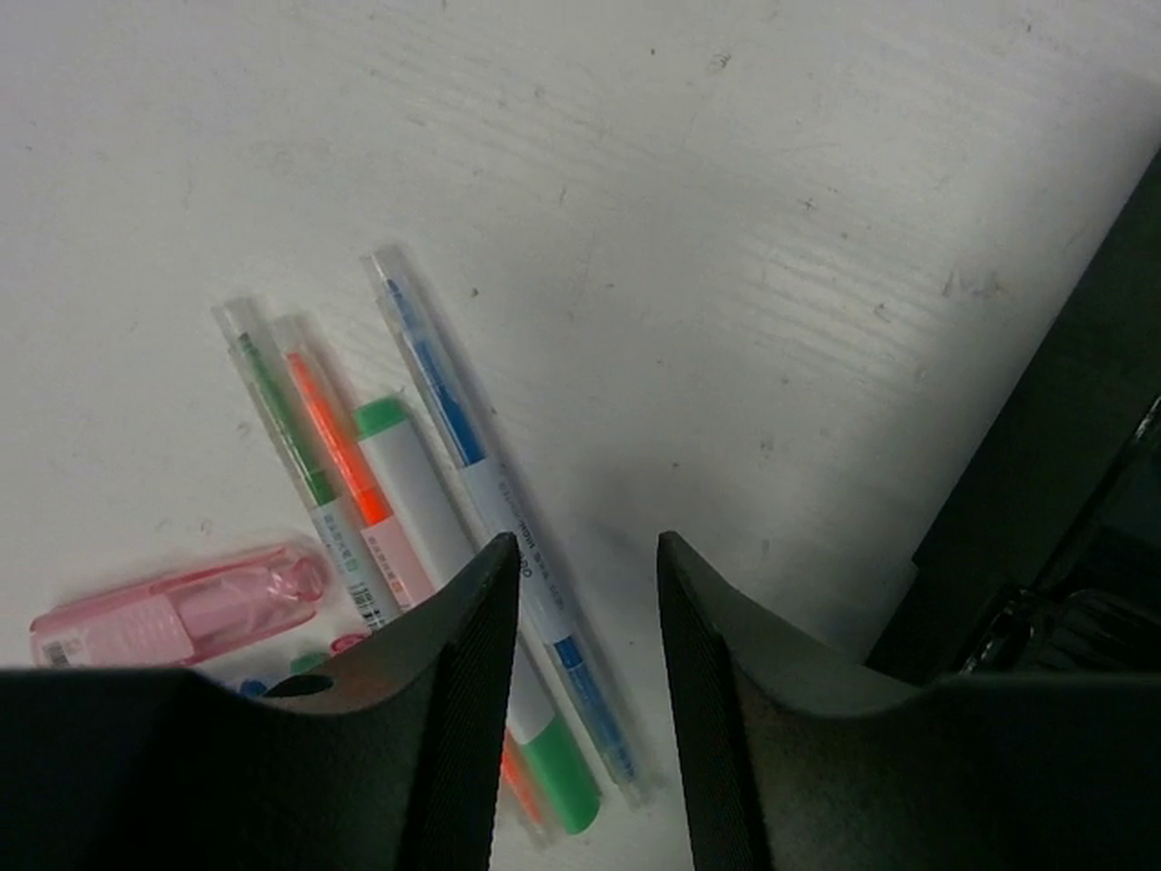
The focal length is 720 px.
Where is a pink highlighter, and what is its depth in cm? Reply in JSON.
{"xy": [178, 617], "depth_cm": 18.3}
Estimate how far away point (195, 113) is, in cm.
16.2
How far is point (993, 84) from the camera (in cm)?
14.1
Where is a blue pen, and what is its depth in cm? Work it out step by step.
Location: (490, 489)
Endpoints: (379, 251), (632, 782)
Span in the image = sqrt((632 - 379)^2 + (782 - 251)^2) = 588 px
True span: about 14.9 cm
Distance = focal length * true span / span in the image = 720 * 14.9 / 588 = 18.2 cm
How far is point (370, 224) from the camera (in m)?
0.163
